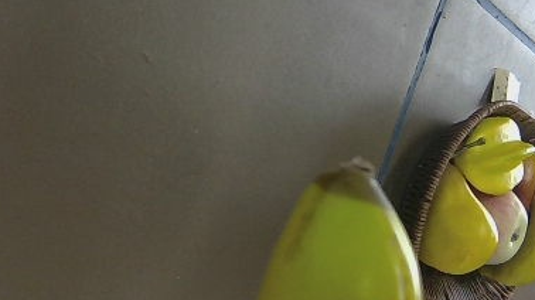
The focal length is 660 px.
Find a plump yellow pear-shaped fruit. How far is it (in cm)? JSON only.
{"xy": [459, 242], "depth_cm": 56.6}
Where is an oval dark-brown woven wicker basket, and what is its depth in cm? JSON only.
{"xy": [467, 299], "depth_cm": 67.7}
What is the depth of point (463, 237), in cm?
56.5
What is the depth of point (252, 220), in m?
0.467
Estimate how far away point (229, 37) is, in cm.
41.1
